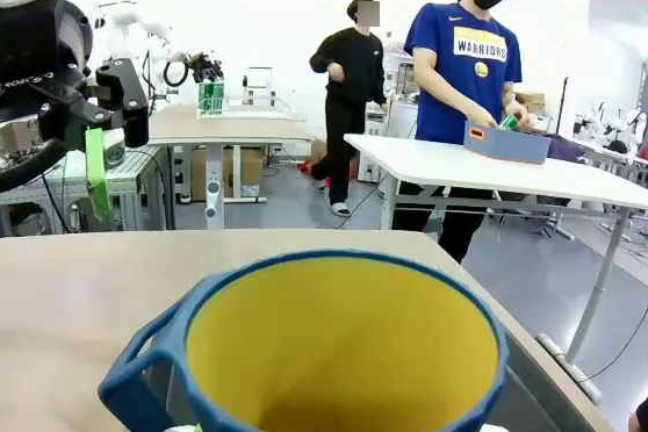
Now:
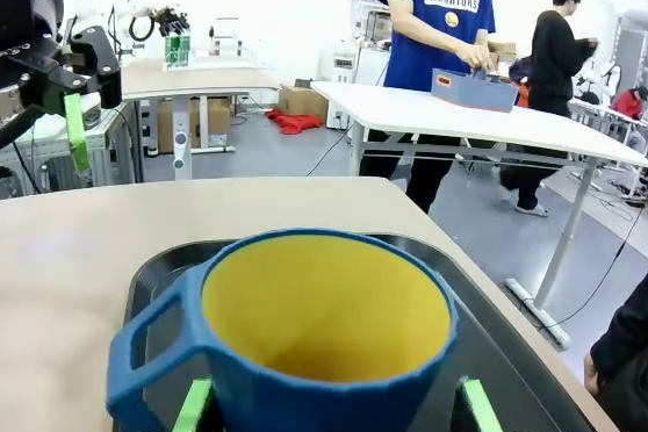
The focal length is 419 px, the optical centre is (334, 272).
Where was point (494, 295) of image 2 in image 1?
[539, 356]
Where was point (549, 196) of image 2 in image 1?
[579, 249]
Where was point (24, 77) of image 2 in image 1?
[45, 107]
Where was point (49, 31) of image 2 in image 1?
[75, 62]
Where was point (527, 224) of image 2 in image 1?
[558, 278]
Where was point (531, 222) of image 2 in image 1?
[561, 276]
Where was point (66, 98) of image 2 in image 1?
[88, 132]
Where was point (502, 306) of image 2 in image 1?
[548, 367]
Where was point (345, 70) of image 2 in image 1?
[376, 123]
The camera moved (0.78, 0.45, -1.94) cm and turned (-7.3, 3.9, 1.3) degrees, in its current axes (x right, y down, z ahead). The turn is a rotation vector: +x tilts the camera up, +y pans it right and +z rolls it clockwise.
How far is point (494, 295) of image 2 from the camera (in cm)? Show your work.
In image 1: (539, 356)
Lens distortion: too large to triangulate
Estimated depth ≈ 33.7 cm
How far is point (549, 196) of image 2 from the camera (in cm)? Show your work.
In image 1: (579, 249)
Lens distortion: too large to triangulate
Estimated depth ≈ 332.9 cm
